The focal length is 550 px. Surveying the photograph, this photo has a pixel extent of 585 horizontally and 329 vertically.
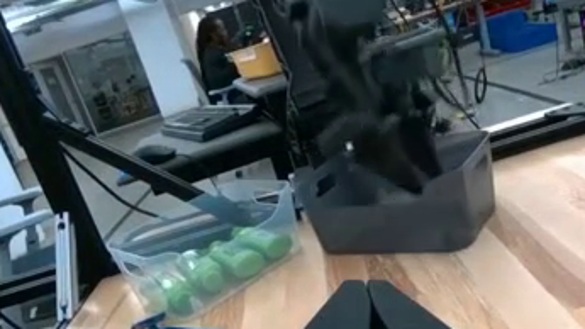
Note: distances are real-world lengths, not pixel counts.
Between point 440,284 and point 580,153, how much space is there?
1.036 ft

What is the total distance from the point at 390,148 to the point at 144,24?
480.1 cm

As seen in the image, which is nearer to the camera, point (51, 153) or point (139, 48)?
point (51, 153)

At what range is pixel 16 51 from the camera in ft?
2.333

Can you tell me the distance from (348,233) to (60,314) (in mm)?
363

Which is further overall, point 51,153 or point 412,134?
point 51,153

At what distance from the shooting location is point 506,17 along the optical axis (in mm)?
4972

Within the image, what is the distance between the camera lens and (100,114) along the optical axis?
4977mm

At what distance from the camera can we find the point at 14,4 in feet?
15.445

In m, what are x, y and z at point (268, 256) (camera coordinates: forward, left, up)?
(0.620, 0.026, -0.105)

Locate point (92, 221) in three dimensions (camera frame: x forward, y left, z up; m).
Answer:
(0.754, 0.271, -0.078)

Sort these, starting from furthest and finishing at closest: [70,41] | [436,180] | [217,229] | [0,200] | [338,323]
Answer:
[70,41], [0,200], [217,229], [436,180], [338,323]

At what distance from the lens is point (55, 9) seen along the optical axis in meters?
4.786

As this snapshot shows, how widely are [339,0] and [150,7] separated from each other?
4.786 metres

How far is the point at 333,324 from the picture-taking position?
3.16 inches

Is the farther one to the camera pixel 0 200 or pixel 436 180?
pixel 0 200

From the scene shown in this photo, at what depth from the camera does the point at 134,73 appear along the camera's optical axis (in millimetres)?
4992

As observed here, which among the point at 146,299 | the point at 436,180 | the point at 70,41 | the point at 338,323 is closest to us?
the point at 338,323

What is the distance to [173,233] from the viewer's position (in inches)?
28.62

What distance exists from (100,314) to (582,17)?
436.9cm

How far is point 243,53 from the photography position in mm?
1465

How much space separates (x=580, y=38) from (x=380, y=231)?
4.712 m

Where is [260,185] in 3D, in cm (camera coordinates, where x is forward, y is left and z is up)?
(79.0, 4.5, -3.2)
